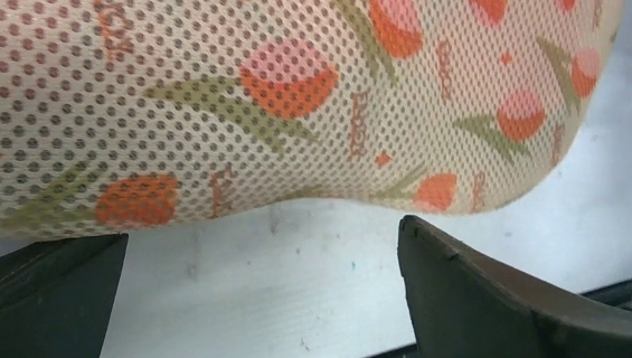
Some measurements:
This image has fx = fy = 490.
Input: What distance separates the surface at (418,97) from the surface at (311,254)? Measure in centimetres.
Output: 8
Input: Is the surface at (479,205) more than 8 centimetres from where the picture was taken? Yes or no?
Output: Yes
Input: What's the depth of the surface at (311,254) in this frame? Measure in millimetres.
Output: 208
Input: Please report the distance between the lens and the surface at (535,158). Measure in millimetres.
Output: 213
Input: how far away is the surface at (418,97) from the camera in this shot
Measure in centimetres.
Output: 16
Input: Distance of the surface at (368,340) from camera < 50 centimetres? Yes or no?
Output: Yes
